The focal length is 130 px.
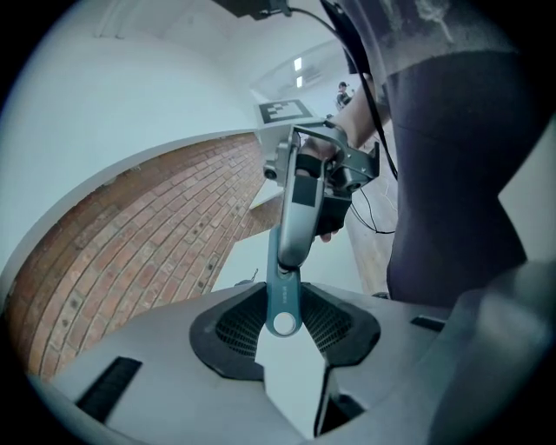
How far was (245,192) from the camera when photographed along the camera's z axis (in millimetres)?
1135

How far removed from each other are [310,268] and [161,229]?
0.65 meters

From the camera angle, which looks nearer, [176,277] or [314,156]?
[314,156]

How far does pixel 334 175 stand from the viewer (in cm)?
14.4

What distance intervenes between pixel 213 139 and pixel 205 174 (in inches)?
16.96

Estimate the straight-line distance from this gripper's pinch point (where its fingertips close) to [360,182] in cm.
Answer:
12.8

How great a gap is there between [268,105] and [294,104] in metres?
0.03

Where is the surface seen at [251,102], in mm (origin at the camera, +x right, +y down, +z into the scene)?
(-416, -1708, 1500)

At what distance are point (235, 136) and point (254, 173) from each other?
50.0cm

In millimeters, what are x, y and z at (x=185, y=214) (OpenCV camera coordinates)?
(-504, -32, 608)

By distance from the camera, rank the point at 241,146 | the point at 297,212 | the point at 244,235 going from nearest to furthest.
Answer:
1. the point at 297,212
2. the point at 244,235
3. the point at 241,146

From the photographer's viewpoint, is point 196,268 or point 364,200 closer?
point 196,268

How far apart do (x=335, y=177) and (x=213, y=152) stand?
3.678ft

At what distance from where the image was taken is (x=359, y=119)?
0.15 meters

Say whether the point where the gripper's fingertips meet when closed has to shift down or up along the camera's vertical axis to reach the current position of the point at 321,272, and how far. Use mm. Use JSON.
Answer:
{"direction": "down", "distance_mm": 79}

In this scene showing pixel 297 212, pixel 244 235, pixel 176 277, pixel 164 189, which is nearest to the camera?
pixel 297 212

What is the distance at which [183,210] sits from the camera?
60.5 cm

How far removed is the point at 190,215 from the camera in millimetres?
631

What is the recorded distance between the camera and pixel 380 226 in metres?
1.11

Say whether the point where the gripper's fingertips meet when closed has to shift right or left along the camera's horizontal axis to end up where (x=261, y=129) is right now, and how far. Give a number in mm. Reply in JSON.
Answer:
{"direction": "left", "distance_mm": 26}

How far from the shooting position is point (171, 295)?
409 mm

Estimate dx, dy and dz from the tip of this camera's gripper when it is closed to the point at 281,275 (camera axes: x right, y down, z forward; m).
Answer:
(-0.006, -0.003, 0.003)

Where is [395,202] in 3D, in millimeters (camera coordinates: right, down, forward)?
(1272, -191, 1158)

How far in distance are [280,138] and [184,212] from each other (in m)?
0.70

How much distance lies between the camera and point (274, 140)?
0.398 feet

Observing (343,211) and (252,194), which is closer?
(343,211)

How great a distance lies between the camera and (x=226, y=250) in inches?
29.60
